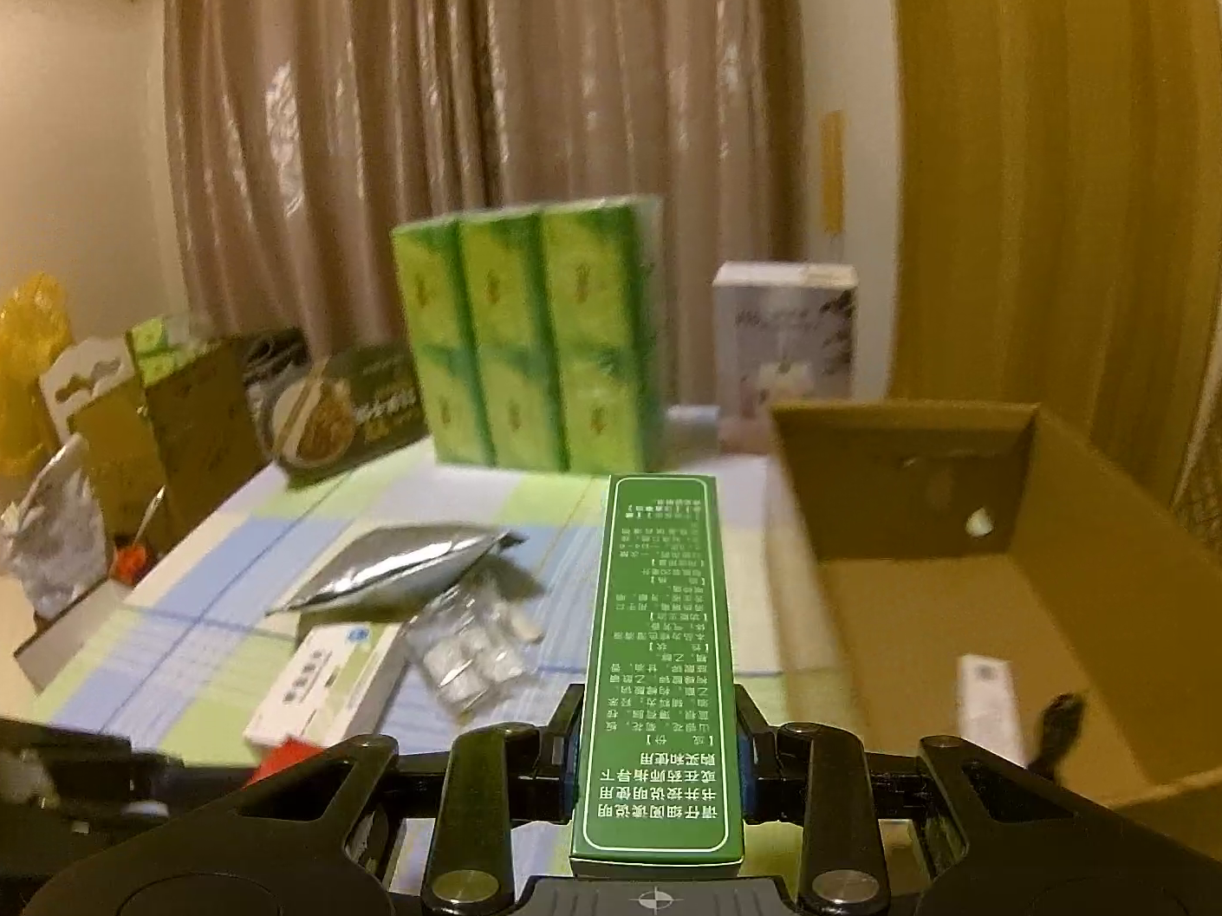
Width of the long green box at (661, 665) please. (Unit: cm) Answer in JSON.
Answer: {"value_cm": 2.6}
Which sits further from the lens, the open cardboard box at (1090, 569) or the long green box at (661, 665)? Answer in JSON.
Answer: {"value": "open cardboard box"}
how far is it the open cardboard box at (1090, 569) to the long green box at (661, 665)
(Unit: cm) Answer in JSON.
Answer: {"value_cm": 36.7}
